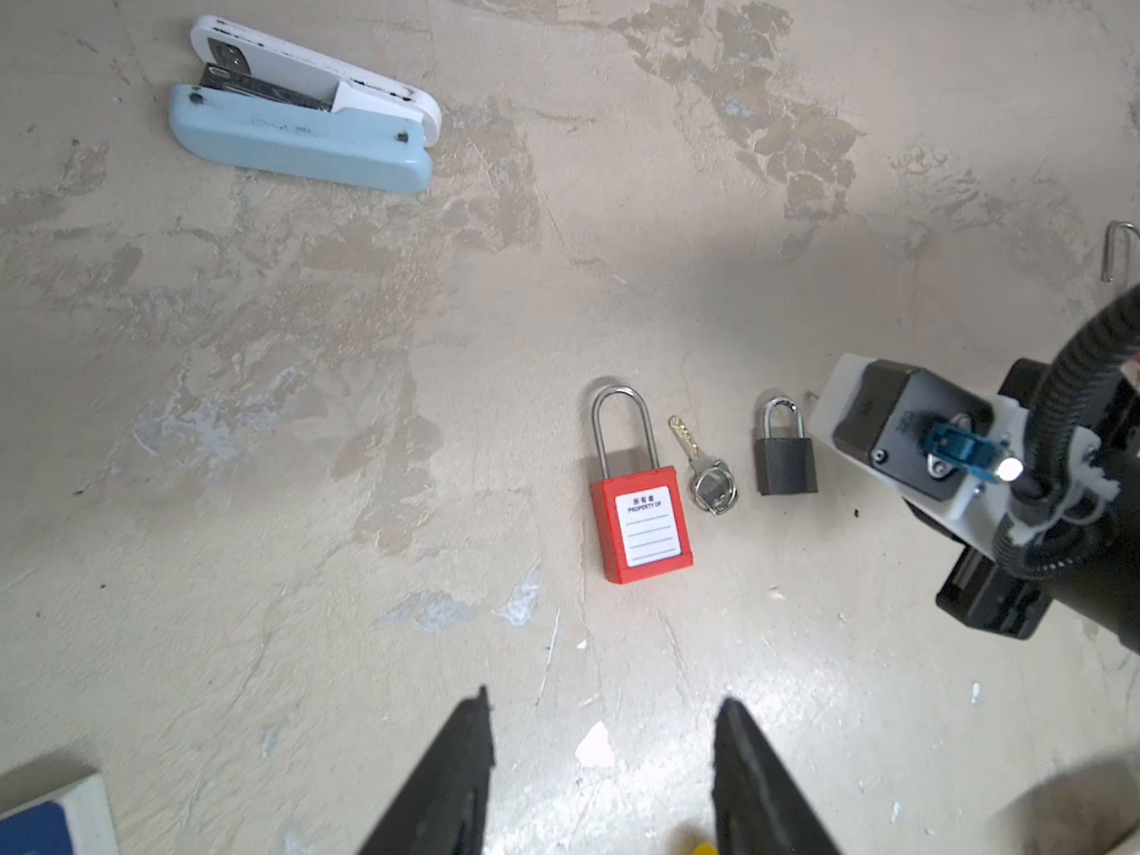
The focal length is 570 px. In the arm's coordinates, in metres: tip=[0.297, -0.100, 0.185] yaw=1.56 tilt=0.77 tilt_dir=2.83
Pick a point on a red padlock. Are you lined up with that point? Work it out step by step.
Red padlock: at (639, 521)
Where the gripper would land, going straight down: (490, 634)
Error right in the image: about 0.064 m
Error up in the image: about 0.046 m
Image right, in the arm's axes = (cos(yaw), sin(yaw)) = (cos(1.56), sin(1.56)) = (0.011, 1.000)
Image up, in the arm's axes = (-sin(yaw), cos(yaw)) = (-1.000, 0.011)
Move = error right * image right + error up * image up = 0.064 * (0.011, 1.000) + 0.046 * (-1.000, 0.011) = (-0.045, 0.065) m
Goal = tip + move = (0.297, -0.100) + (-0.045, 0.065) = (0.252, -0.035) m
Distance to move = sqrt((-0.045)^2 + 0.065^2) = 0.079 m
Lined up (within 0.02 m)? 0.079 >= 0.02, so no
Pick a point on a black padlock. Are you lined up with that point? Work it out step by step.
Black padlock: at (785, 460)
Where the gripper would land, going straight down: (490, 634)
Error right in the image: about 0.150 m
Error up in the image: about 0.078 m
Image right, in the arm's axes = (cos(yaw), sin(yaw)) = (cos(1.56), sin(1.56)) = (0.011, 1.000)
Image up, in the arm's axes = (-sin(yaw), cos(yaw)) = (-1.000, 0.011)
Move = error right * image right + error up * image up = 0.150 * (0.011, 1.000) + 0.078 * (-1.000, 0.011) = (-0.076, 0.151) m
Goal = tip + move = (0.297, -0.100) + (-0.076, 0.151) = (0.221, 0.051) m
Distance to move = sqrt((-0.076)^2 + 0.151^2) = 0.169 m
Lined up (within 0.02 m)? 0.169 >= 0.02, so no
